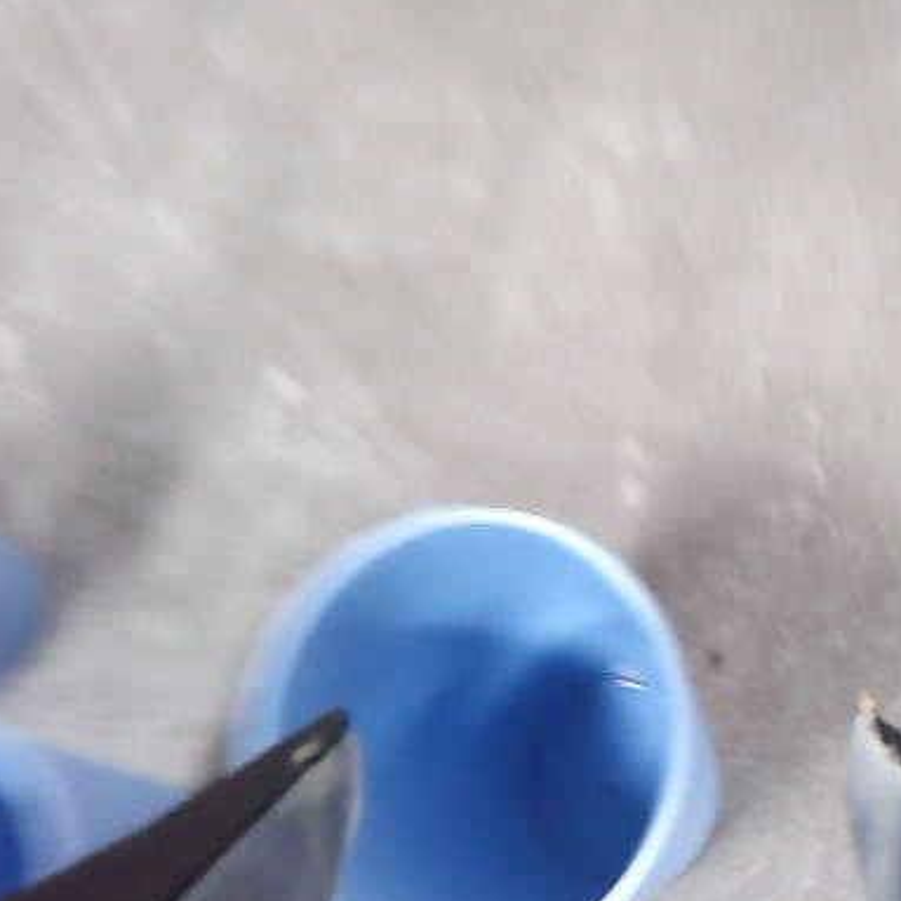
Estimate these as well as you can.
Q1. The gripper must shift which way to line up with the blue cup at pixel (502,664), left or right?
A1. Left.

Q2. Is the blue cup at pixel (502,664) still farther away than 5 centimeters along the line the tool tip is pointing? Yes or no?
A2. Yes.

